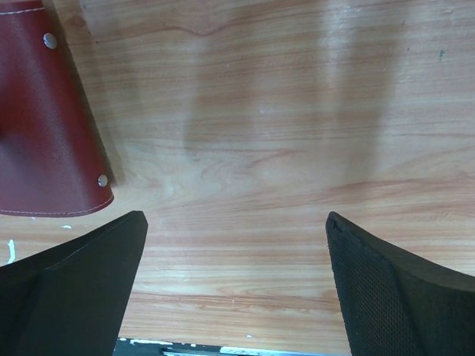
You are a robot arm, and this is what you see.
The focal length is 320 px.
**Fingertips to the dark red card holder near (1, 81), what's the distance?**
120 millimetres

